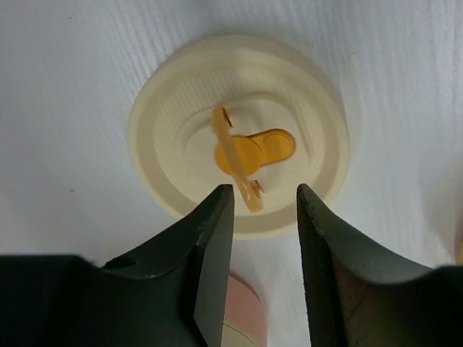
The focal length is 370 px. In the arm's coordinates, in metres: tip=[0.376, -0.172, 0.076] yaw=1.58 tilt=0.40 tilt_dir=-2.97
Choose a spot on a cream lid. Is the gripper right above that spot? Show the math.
Cream lid: at (236, 130)
Going straight down, the gripper lands at: (269, 144)
Error right in the image: about -0.016 m
Error up in the image: about 0.006 m
Image right, in the arm's axes = (cos(yaw), sin(yaw)) = (cos(1.58), sin(1.58)) = (-0.009, 1.000)
Image up, in the arm's axes = (-sin(yaw), cos(yaw)) = (-1.000, -0.009)
Move = error right * image right + error up * image up = -0.016 * (-0.009, 1.000) + 0.006 * (-1.000, -0.009) = (-0.006, -0.016) m
New position = tip + move = (0.376, -0.172) + (-0.006, -0.016) = (0.370, -0.188) m
Distance to move = sqrt((-0.006)^2 + (-0.016)^2) = 0.017 m
Lined up (within 0.02 m)? 0.017 < 0.02, so yes
